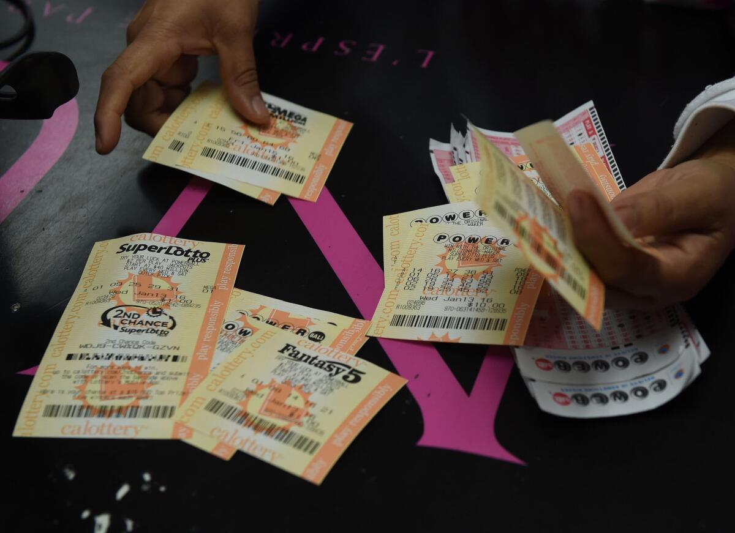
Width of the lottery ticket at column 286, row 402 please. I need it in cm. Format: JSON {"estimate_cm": 6.9}
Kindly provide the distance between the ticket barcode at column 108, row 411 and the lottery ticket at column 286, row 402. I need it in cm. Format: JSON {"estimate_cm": 8.6}
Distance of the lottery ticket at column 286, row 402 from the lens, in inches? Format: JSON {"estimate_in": 19.7}
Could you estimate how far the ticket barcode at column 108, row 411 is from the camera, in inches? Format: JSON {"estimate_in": 19.7}
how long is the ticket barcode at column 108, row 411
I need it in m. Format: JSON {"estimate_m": 0.063}
